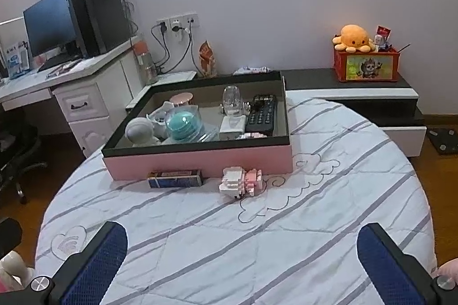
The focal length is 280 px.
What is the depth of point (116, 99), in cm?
128.8
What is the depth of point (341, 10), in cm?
128.2
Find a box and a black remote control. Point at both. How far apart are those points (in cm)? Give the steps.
Box: pixel (127, 160), depth: about 38.8 cm
Black remote control: pixel (261, 120), depth: about 45.1 cm
Difference in the image plane: about 21.3 cm
Depth difference = 45.1 - 38.8 = 6.3 cm
Total distance = sqrt(difference in the image plane^2 + depth difference^2) = sqrt(21.3^2 + 6.3^2) = 22.2 cm
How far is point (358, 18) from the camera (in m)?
1.290
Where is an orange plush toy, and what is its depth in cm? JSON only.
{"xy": [353, 38], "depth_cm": 117.5}
